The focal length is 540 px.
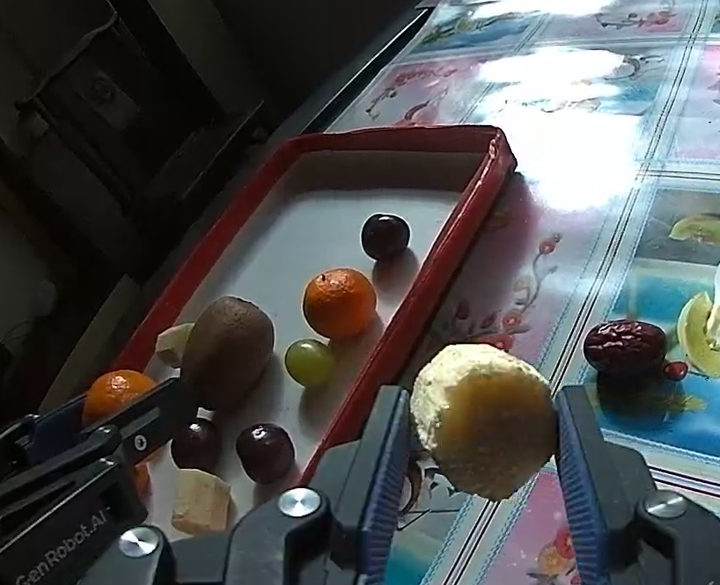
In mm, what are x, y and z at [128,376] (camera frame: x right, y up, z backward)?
(-94, -34, -202)

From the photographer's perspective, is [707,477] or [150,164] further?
[150,164]

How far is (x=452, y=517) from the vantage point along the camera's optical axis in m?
0.19

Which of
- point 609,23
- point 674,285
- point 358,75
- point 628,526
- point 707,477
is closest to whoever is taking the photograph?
point 628,526

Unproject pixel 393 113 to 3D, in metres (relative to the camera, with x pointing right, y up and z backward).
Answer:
(0.023, 0.143, -0.417)

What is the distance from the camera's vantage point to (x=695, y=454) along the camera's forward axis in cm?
15.1

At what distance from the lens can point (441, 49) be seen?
17.92 inches

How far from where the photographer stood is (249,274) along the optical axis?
0.36 metres

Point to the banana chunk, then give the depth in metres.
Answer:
(485, 432), 0.104 metres

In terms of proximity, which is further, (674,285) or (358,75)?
(358,75)

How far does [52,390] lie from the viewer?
149.8 centimetres

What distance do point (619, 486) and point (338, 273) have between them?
198 millimetres

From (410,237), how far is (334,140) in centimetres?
11.9

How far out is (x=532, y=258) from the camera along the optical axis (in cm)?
24.6

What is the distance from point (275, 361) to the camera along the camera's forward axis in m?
0.29

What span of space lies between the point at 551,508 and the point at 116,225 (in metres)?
1.78

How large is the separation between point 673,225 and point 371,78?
35.2 cm

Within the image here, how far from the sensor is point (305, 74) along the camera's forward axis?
186.5cm
